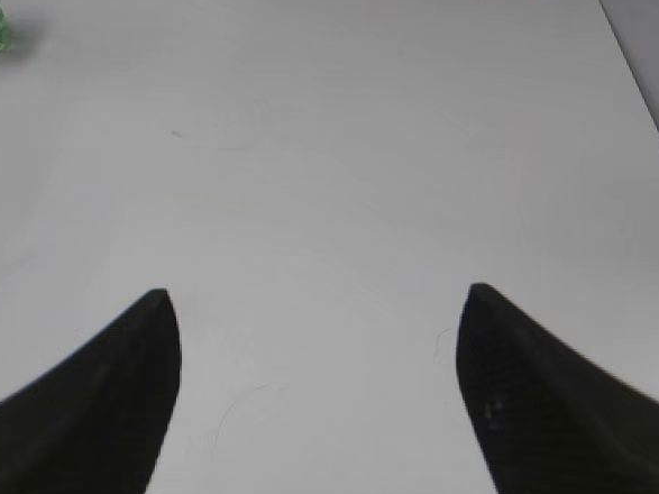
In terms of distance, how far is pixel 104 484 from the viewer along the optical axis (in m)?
0.086

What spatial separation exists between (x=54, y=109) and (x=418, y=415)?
369 mm

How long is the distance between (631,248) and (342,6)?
35.5 centimetres

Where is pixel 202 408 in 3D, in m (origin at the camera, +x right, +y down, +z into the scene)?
(-0.072, 0.091, 0.318)

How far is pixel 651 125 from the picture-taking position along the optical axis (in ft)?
1.532

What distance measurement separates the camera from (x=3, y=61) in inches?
18.96

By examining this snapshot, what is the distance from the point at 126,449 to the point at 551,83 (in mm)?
498

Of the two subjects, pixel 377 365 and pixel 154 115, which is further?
pixel 154 115

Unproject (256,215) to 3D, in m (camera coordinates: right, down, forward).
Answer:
(-0.053, -0.023, 0.397)

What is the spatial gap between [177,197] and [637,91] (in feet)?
1.343

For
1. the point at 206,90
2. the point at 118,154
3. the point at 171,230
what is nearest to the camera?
the point at 171,230

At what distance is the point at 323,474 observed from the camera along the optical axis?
0.302 meters

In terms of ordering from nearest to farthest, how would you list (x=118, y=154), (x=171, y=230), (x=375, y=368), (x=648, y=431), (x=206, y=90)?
(x=648, y=431), (x=375, y=368), (x=171, y=230), (x=118, y=154), (x=206, y=90)

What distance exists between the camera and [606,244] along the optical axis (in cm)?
39.5

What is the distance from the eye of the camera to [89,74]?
0.475 metres

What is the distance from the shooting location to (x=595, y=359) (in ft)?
1.131

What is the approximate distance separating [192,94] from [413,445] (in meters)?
0.329

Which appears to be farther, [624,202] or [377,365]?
[624,202]

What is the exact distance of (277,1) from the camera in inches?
21.77

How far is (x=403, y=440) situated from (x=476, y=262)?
0.133 meters

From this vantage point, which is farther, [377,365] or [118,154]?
[118,154]

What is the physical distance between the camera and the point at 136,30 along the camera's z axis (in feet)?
1.689

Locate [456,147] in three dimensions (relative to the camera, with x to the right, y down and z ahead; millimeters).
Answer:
(103, -81, 443)
